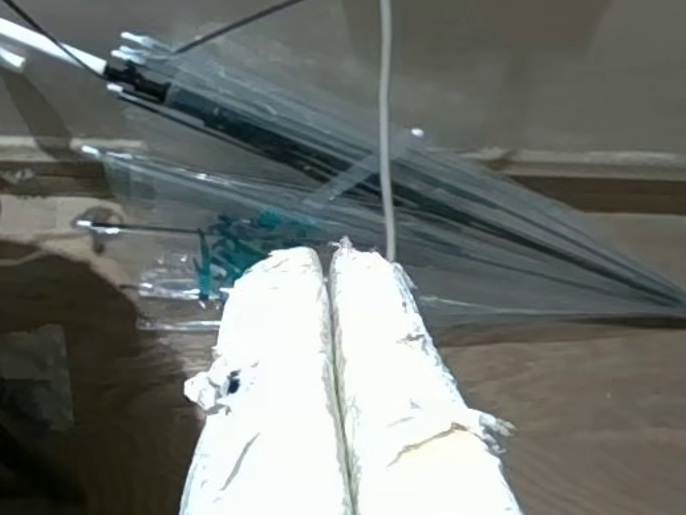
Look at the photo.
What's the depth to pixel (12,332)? It's about 785 mm away.
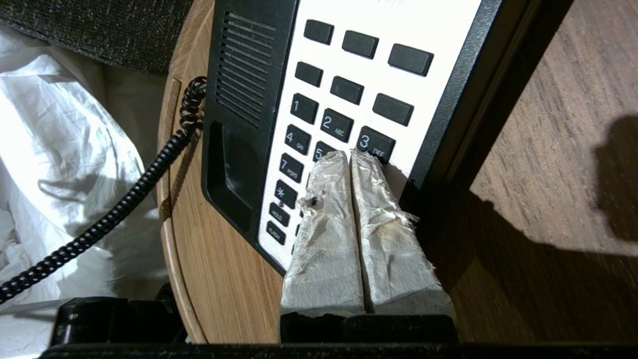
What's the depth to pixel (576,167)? It's about 117 mm away.
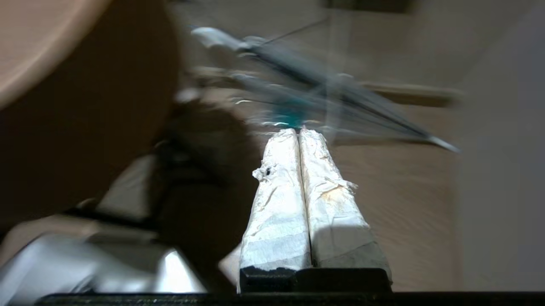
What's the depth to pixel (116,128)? It's about 278 mm away.
